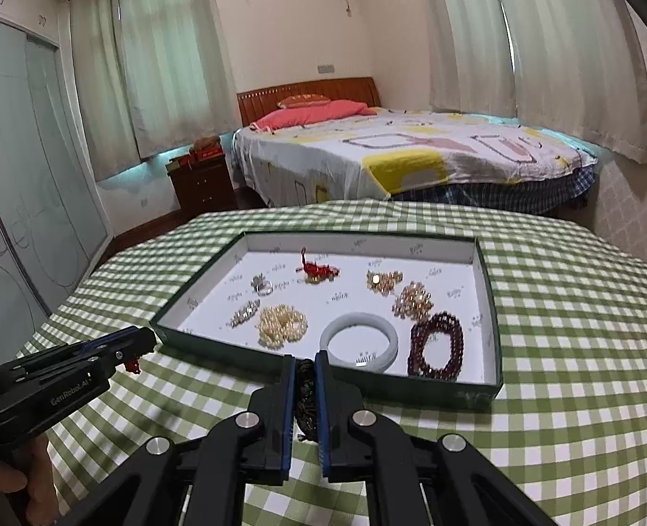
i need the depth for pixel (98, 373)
4.4 in
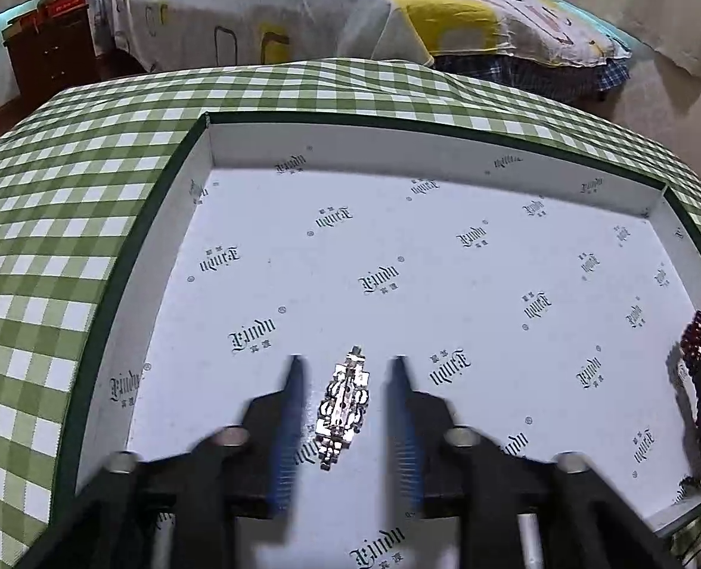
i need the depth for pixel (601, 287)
6.8 in
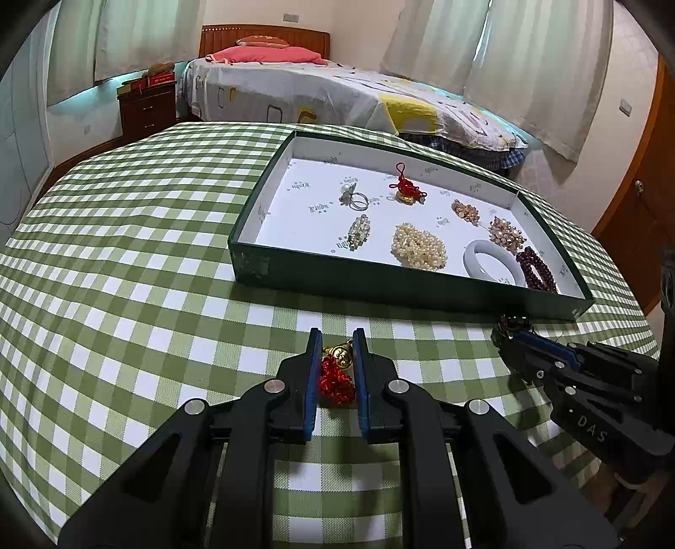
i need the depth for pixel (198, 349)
4.8 in
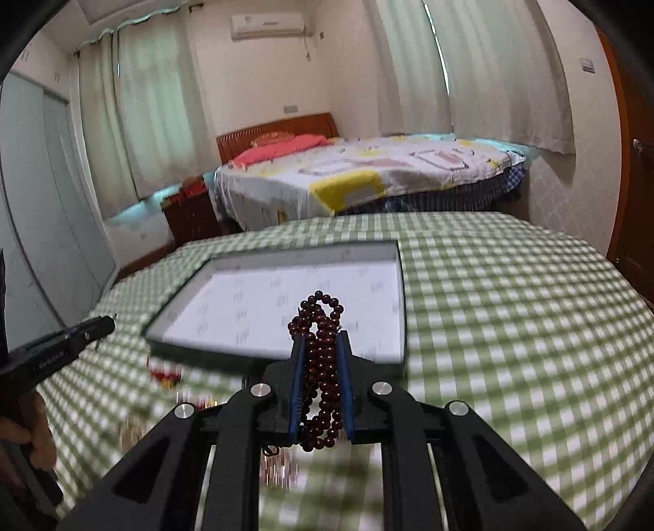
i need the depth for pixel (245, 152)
82.4 in
